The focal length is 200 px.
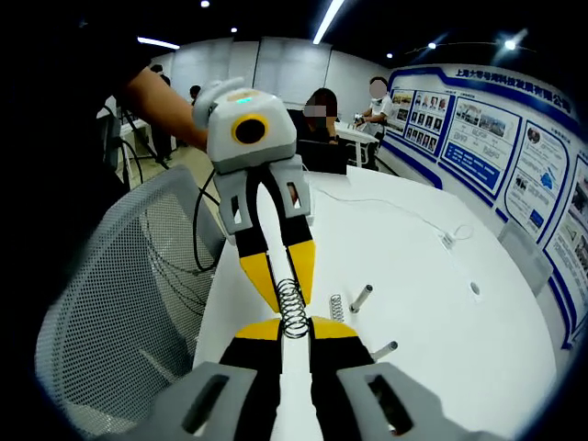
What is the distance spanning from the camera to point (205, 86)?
12.6 centimetres

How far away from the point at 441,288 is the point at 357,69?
502.7cm

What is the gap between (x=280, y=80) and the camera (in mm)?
3496

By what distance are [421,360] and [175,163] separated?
11.227 ft

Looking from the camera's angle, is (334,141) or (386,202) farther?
(334,141)

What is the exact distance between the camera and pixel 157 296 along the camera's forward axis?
21.8cm

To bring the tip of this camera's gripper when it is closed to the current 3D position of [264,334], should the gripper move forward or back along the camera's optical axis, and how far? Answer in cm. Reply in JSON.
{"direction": "back", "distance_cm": 4.3}

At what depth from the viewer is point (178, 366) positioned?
0.21 meters

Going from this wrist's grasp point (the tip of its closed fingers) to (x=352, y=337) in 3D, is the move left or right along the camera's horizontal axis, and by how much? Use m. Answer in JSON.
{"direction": "right", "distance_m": 0.021}

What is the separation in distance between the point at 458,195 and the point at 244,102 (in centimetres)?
280.0

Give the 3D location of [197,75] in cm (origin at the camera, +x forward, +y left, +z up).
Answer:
(310.9, 242.0, 367.6)

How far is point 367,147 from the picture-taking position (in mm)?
2292

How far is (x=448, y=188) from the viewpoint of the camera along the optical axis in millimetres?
2055

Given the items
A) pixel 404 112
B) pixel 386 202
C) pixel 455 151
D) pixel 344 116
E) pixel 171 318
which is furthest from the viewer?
pixel 344 116

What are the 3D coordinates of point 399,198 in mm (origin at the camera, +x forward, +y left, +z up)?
(647, -379, 109)

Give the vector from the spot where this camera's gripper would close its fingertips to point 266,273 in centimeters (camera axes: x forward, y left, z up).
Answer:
(1.6, 2.7, 2.8)

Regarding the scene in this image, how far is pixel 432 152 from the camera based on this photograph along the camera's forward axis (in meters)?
2.35

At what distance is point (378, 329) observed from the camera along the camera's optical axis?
9.74 inches

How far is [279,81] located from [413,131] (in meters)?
3.10

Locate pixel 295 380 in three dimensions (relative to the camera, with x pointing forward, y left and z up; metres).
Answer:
(0.180, 0.002, -0.183)

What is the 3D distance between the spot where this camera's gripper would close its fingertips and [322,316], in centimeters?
15.2

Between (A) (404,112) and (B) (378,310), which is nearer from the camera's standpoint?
(B) (378,310)

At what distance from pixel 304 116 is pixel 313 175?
25.69 inches

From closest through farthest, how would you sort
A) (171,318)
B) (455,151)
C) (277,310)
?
1. (277,310)
2. (171,318)
3. (455,151)

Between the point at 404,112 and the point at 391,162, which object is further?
the point at 391,162

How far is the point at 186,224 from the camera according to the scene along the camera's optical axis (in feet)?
0.93

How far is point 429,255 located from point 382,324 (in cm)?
26.6
